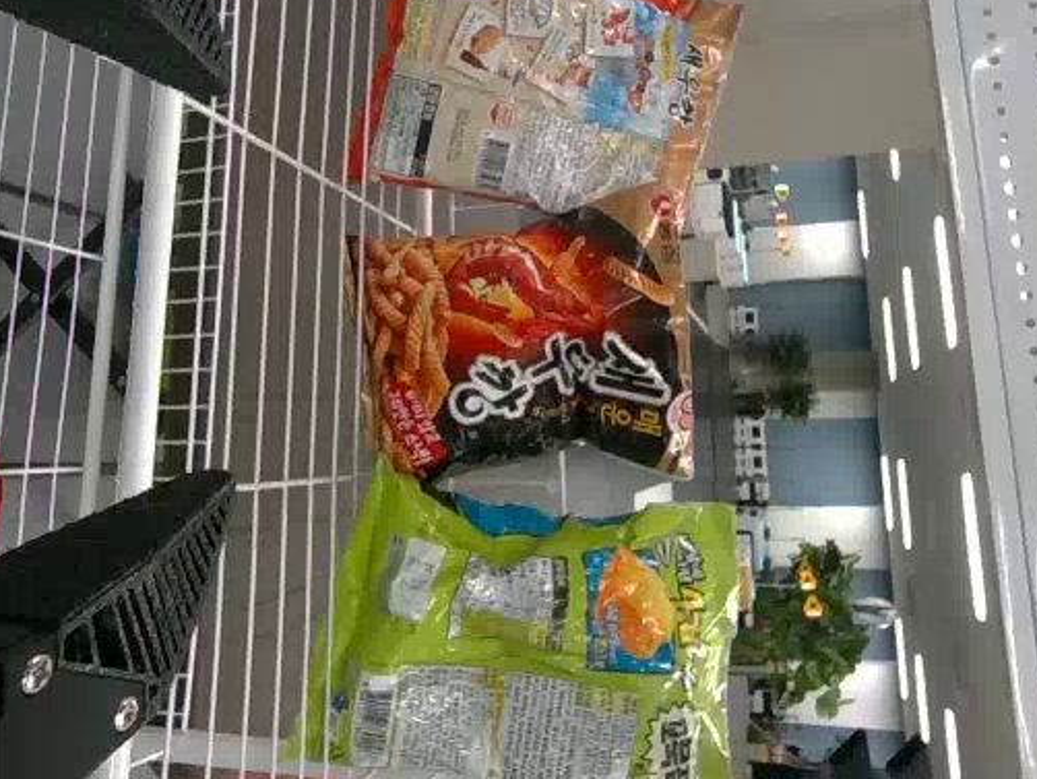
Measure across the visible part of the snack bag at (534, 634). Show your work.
Actual size ≈ 22.6 cm
Endpoints: (334, 609), (728, 659)
Apparent size = √((728 − 334)² + (659 − 609)²) = 397 px
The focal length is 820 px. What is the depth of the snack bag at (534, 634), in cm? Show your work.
Depth = focal length × actual size / apparent size = 820 × 22.6 / 397 = 46.7 cm
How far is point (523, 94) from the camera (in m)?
0.49
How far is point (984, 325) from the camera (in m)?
0.46
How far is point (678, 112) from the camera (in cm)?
50.2
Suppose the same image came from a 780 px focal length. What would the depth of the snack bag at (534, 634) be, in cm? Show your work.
Depth = focal length × actual size / apparent size = 780 × 22.6 / 397 = 44.4 cm
